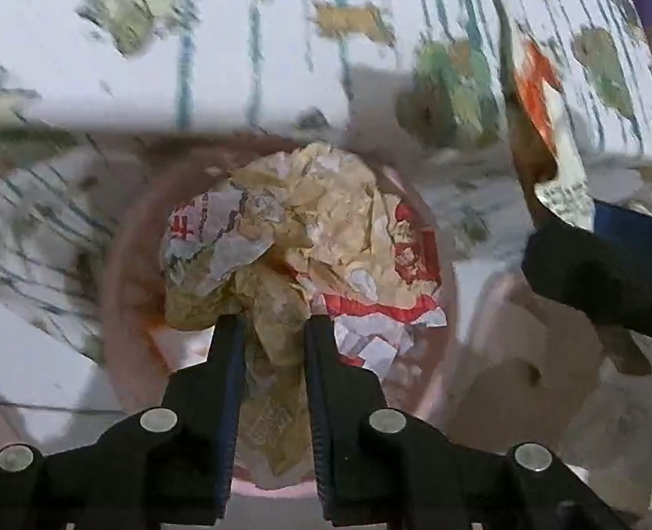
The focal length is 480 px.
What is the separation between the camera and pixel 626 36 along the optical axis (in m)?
0.30

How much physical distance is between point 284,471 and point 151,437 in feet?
0.23

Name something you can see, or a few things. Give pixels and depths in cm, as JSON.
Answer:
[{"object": "crumpled yellowish paper wrapper", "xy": [307, 227], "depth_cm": 13.2}, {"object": "round pink basket", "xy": [122, 280], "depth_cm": 26.6}, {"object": "pouch", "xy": [539, 118], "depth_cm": 11.6}]

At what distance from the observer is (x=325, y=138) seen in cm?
20.7

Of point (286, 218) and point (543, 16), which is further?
point (543, 16)

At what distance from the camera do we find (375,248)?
0.14m

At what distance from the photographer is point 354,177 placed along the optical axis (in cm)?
14.0

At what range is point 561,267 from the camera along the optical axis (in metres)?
0.11

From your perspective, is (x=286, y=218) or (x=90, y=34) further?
(x=90, y=34)

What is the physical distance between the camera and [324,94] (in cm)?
19.6

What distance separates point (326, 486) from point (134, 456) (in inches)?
1.26

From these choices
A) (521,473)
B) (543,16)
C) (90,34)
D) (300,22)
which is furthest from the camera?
(543,16)

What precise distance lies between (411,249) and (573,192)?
5.8 centimetres

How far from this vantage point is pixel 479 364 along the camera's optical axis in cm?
57.1

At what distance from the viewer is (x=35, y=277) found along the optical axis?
0.30 m

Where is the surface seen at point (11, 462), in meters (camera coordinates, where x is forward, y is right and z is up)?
(0.062, -0.051, -0.035)

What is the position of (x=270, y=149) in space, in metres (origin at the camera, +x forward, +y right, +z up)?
(0.220, -0.026, 0.055)

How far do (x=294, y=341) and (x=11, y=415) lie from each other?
1.481 feet
